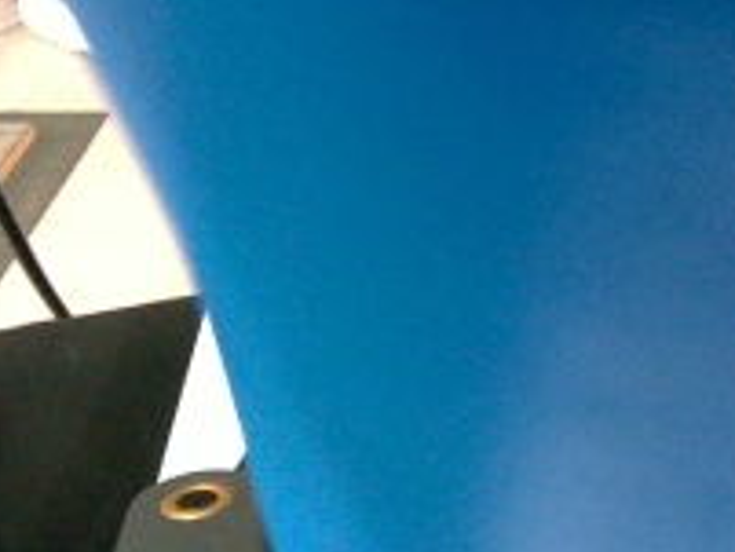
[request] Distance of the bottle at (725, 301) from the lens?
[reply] Approximately 3.9 cm.
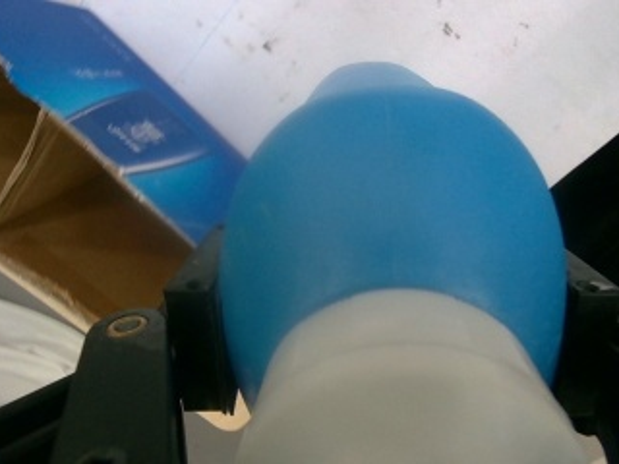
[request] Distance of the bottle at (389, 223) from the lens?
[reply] Approximately 6.9 cm.
